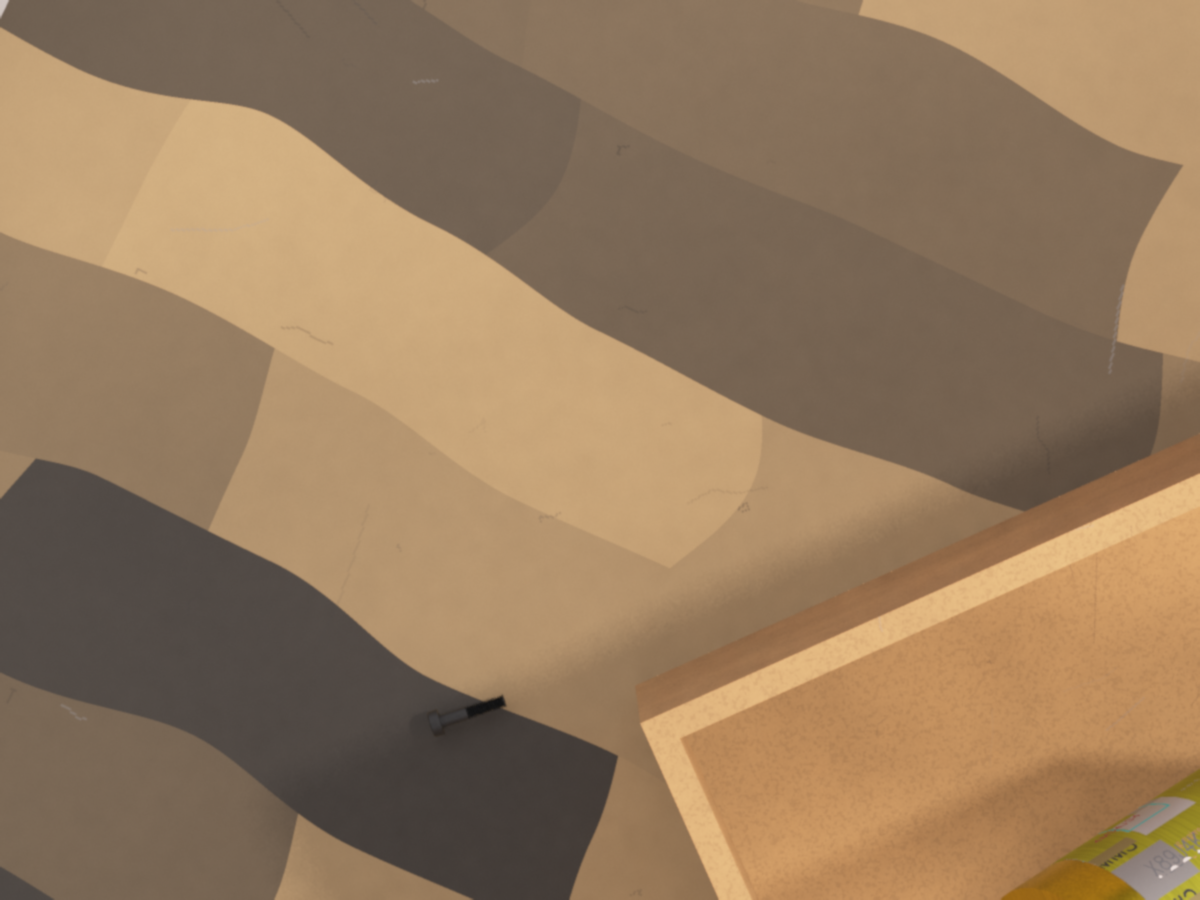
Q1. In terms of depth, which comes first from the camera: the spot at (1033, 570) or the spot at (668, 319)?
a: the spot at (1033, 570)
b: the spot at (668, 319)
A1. a

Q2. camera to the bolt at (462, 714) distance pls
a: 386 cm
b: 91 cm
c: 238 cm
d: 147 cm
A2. b

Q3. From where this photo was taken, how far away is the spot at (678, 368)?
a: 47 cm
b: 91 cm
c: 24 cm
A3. b

